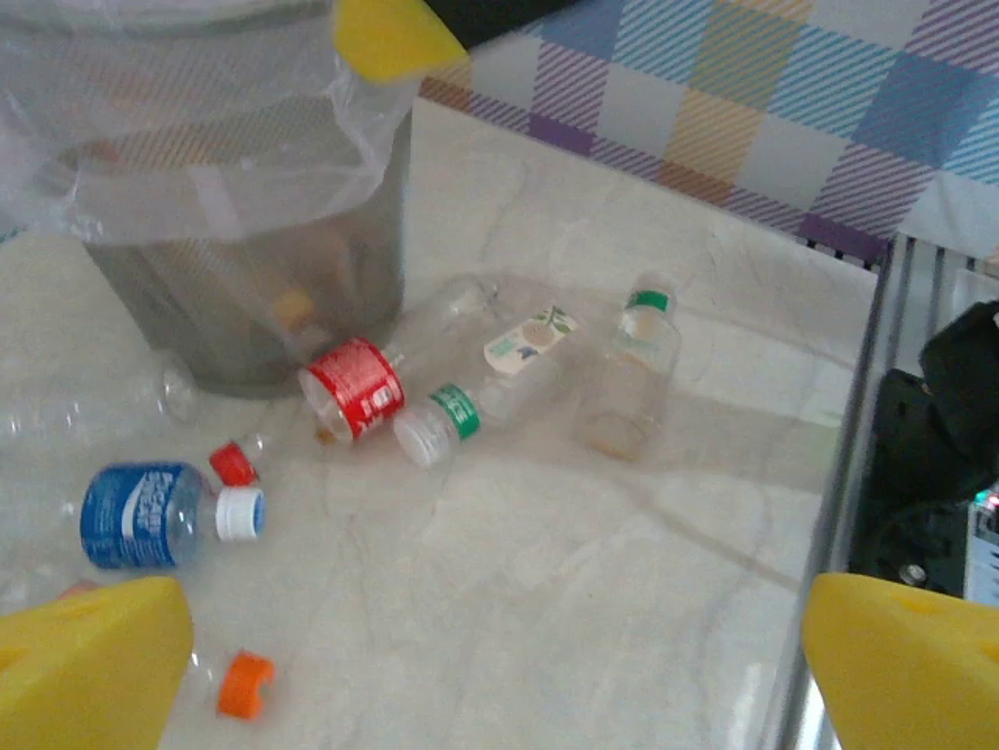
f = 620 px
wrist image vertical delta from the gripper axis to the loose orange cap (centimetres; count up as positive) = -20.4
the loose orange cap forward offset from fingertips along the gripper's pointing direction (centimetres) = 14.2
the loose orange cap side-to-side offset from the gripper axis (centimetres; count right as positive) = -12.5
